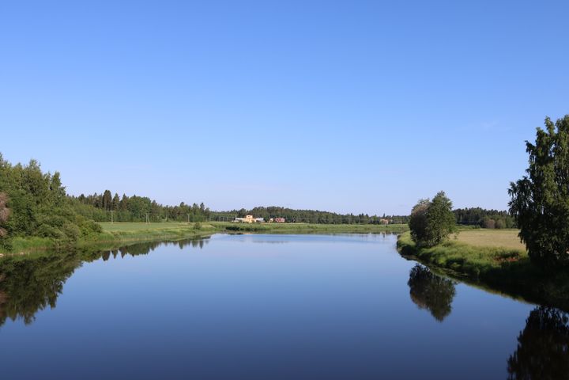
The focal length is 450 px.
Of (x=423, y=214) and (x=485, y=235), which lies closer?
(x=423, y=214)

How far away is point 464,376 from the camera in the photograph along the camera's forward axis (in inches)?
554

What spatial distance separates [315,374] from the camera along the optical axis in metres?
14.1

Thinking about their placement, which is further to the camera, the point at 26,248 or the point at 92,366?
the point at 26,248

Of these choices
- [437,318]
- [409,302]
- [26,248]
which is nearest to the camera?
[437,318]

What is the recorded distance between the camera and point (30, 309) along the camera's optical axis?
23.3 m

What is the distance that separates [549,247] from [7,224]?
1922 inches

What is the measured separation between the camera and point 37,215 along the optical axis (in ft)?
171

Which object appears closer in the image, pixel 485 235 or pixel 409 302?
pixel 409 302

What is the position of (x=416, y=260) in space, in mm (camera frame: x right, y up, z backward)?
(15606, -8246, -53031)

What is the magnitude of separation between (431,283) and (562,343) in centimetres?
1611

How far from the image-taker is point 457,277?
35812 mm

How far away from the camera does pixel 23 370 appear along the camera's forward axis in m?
14.1

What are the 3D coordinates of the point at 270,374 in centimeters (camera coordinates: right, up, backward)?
(-43, -573, -1403)

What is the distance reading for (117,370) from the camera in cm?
1409

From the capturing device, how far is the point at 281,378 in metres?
13.7

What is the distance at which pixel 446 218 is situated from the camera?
52.0 metres

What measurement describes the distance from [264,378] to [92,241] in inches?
2397

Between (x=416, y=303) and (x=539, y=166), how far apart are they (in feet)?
36.2

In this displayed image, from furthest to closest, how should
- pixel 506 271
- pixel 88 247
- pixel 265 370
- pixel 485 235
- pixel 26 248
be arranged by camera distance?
pixel 485 235
pixel 88 247
pixel 26 248
pixel 506 271
pixel 265 370

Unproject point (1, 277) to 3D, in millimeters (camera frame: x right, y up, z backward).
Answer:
(-20727, -6406, -33000)

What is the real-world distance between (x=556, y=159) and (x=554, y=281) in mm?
7133

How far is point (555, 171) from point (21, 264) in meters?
43.5
